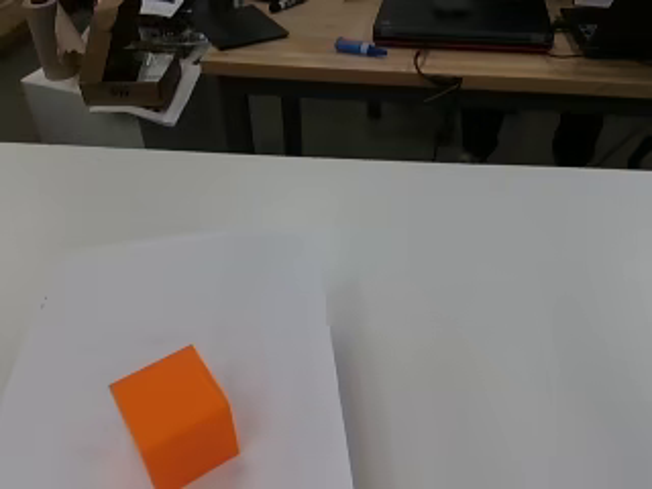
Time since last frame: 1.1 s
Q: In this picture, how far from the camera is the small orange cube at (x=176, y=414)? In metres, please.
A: 0.327 m
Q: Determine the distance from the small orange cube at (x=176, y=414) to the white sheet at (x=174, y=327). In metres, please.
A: 0.114 m
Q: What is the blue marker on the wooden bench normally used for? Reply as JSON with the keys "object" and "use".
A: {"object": "blue marker", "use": "writing or drawing"}
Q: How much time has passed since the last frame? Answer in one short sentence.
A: 1.1 s have passed since the last frame.
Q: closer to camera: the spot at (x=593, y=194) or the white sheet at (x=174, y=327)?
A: the white sheet at (x=174, y=327)
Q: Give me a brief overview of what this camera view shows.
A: A bright orange block rests on white paper on a white table in the foreground. Behind it is a wooden workbench with dark electronics, cables and a blue marker on it. An open cardboard box sits on another surface at the upper left.
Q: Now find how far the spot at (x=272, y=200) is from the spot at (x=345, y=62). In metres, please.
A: 0.628 m
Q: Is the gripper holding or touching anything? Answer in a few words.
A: Nothing that can be seen.
